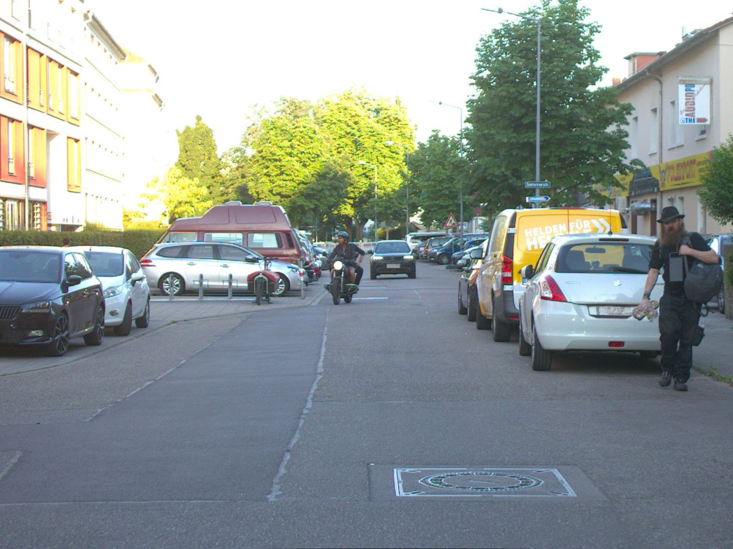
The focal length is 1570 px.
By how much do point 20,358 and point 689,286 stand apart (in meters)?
9.56

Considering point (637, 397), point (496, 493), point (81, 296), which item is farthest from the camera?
point (81, 296)

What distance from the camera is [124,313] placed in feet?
84.0

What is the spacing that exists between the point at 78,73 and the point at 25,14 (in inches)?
481

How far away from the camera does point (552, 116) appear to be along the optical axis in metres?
51.0

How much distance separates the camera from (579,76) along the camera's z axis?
174ft

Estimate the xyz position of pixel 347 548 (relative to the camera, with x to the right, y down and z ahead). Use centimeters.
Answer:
(-9, 127, 734)

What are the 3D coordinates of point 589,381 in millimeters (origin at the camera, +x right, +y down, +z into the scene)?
(2219, 1060, 15605)

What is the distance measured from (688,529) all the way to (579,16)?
4574 centimetres

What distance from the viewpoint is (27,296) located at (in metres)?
20.6

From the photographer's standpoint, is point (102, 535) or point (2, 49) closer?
point (102, 535)

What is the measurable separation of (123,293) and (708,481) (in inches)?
689

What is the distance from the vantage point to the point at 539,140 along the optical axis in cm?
5166

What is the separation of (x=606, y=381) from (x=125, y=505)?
815 centimetres

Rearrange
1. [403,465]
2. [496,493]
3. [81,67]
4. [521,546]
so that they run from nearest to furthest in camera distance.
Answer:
[521,546], [496,493], [403,465], [81,67]

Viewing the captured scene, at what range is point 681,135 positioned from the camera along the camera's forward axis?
57484 millimetres

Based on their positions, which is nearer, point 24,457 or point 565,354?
point 24,457

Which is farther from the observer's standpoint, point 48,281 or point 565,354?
point 48,281

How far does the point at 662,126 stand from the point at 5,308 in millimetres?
44441

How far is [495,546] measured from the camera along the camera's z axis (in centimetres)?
746

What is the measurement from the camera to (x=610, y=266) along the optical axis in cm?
1862

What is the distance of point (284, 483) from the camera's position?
8.95 metres

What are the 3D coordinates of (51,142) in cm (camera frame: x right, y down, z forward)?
(-1457, -608, 7294)
